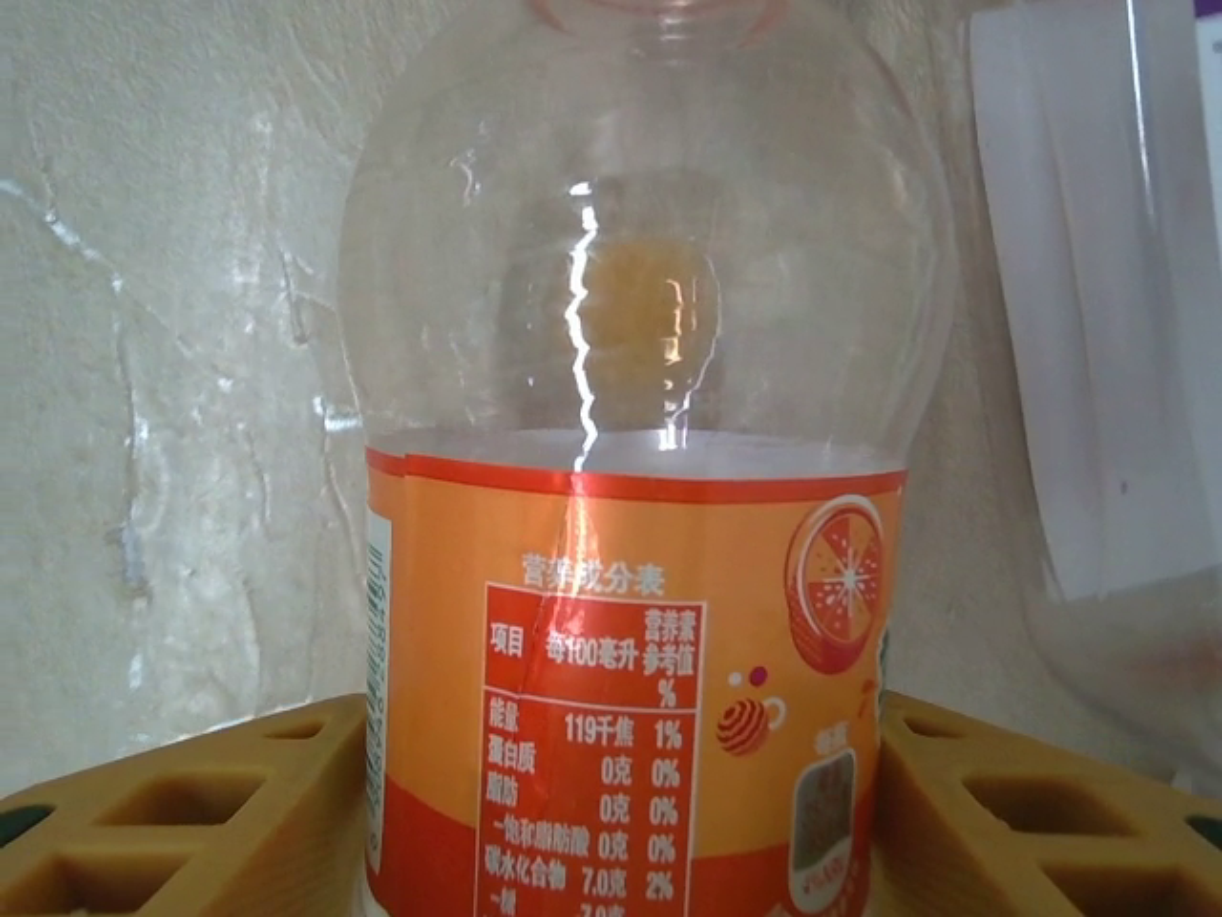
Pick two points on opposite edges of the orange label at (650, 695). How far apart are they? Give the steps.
Real size ≈ 4.7 cm
Endpoints: (371, 684), (877, 704)
Size in pixels = √((877 - 371)² + (704 - 684)²) = 506 px
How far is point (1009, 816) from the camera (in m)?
0.071
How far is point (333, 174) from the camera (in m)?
0.110
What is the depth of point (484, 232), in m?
0.109
